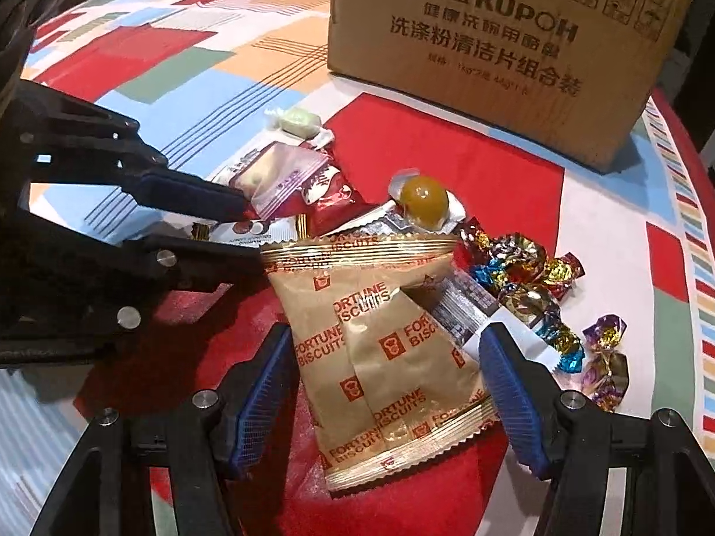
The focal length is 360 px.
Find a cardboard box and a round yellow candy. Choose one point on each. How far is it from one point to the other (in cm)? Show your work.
Cardboard box: at (516, 23), depth ≈ 18.4 cm
Round yellow candy: at (423, 196), depth ≈ 17.3 cm
Gap in the image plane ≈ 12.8 cm
Depth gap = 18.4 - 17.3 = 1.1 cm
Distance = √(gap in the image plane² + depth gap²) = √(12.8² + 1.1²) = 12.8 cm
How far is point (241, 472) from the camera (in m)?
0.059
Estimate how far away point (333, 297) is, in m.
0.108
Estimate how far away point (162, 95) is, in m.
0.237
